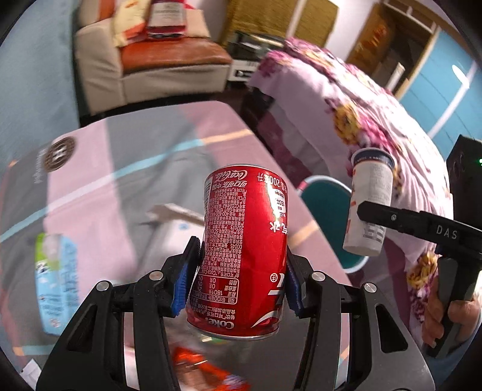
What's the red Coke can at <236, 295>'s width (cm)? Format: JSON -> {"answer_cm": 4.2}
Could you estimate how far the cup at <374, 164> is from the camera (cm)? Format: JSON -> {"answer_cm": 15.1}
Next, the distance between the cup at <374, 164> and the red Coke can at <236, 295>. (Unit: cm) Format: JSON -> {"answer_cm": 17.8}
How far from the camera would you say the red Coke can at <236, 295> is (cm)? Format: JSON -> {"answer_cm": 7.7}
